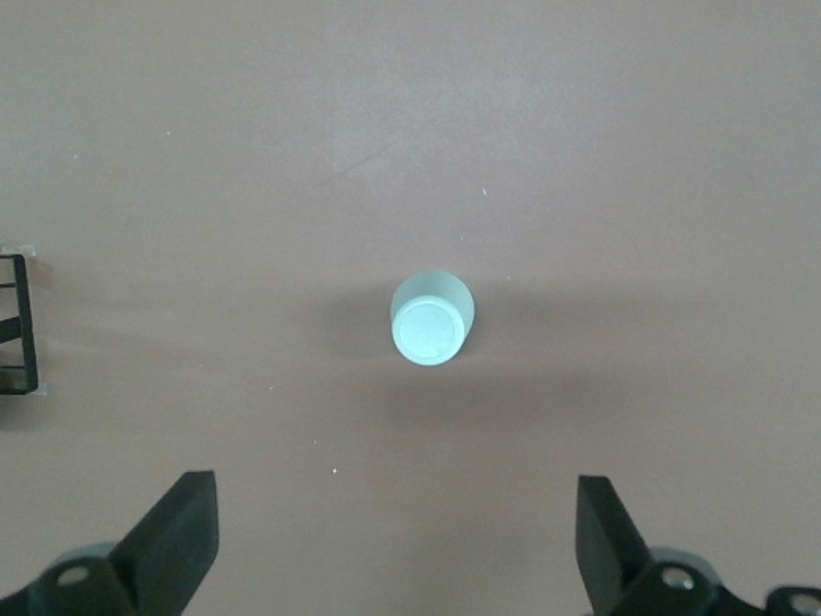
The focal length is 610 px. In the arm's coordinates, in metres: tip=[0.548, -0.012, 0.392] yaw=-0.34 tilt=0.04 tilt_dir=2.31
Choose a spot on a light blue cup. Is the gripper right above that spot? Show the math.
Light blue cup: pixel (431, 304)
Going straight down, the gripper lands at: (439, 306)
Offset right in the image ≈ -0.006 m
Offset up in the image ≈ 0.002 m
Image right, in the arm's axes = (cos(yaw), sin(yaw)) = (cos(-0.34), sin(-0.34)) = (0.943, -0.333)
Image up, in the arm's axes = (-sin(yaw), cos(yaw)) = (0.333, 0.943)
Move = offset right * image right + offset up * image up = -0.006 * (0.943, -0.333) + 0.002 * (0.333, 0.943) = (-0.005, 0.004) m
Target = tip + move = (0.548, -0.012) + (-0.005, 0.004) = (0.543, -0.008) m
Length of the move = sqrt((-0.005)^2 + 0.004^2) = 0.006 m
Lined up (within 0.02 m)? 0.006 < 0.02, so yes
